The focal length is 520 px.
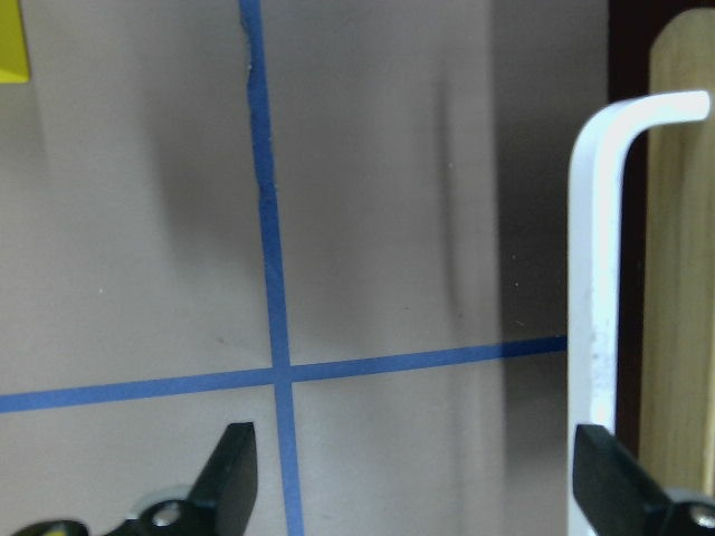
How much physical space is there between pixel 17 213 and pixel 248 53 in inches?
5.57

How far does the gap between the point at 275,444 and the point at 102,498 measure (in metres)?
0.103

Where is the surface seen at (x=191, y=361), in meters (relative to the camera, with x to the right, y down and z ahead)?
(-0.099, 0.053, 0.294)

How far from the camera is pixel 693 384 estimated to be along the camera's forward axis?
7.28 inches

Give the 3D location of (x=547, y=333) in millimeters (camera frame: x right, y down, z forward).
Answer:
(114, 42, 329)

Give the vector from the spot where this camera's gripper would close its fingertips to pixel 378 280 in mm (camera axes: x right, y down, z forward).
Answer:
(-5, -31, 143)

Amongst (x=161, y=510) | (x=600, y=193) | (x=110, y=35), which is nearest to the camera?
(x=161, y=510)

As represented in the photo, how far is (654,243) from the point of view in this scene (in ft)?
0.656

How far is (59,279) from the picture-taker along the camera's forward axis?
272mm

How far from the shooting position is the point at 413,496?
1.113 feet

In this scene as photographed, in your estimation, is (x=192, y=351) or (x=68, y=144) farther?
(x=192, y=351)

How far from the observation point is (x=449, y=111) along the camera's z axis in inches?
11.32

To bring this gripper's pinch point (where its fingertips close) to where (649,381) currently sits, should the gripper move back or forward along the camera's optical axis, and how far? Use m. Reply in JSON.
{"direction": "forward", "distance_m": 0.051}

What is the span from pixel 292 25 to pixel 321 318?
0.157 metres

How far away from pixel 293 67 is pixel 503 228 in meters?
0.148

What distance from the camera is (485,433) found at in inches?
13.26

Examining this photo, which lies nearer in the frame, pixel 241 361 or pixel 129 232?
pixel 129 232

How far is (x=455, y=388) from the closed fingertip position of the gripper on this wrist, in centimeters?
17.5

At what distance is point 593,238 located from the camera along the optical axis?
0.139 metres

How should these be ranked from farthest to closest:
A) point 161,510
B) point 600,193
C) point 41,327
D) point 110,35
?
point 41,327, point 110,35, point 600,193, point 161,510

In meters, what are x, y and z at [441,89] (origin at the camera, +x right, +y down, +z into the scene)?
(0.041, -0.096, 0.284)

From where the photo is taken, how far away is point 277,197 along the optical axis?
0.926ft

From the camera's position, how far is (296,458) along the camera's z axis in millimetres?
317

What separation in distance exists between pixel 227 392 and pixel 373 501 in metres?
0.120

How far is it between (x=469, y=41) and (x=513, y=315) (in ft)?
0.527

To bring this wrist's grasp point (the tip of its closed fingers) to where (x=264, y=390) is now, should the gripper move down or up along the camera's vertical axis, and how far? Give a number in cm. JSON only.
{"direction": "down", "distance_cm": 3.3}

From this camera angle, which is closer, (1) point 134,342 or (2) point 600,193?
(2) point 600,193
